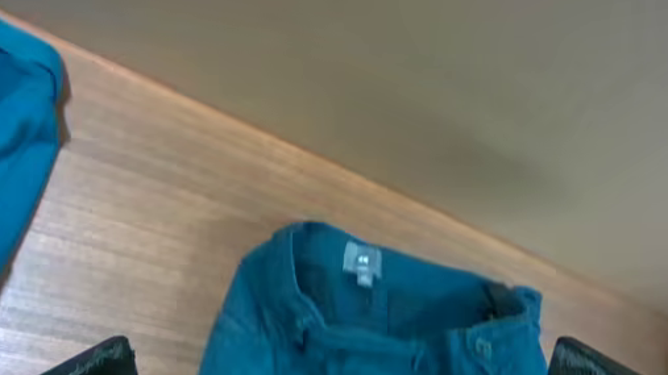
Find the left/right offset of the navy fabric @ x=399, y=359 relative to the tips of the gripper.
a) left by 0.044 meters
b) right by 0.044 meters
b
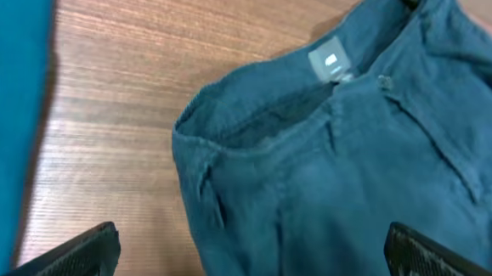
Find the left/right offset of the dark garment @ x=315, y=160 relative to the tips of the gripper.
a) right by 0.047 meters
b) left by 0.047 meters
a
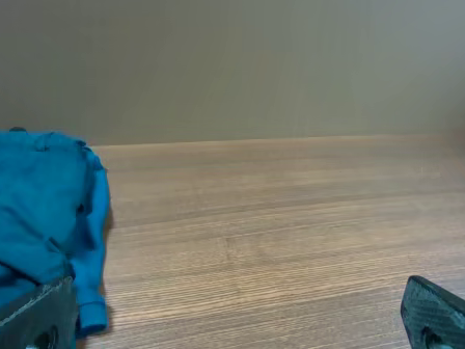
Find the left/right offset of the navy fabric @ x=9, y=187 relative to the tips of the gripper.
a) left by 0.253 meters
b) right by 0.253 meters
a
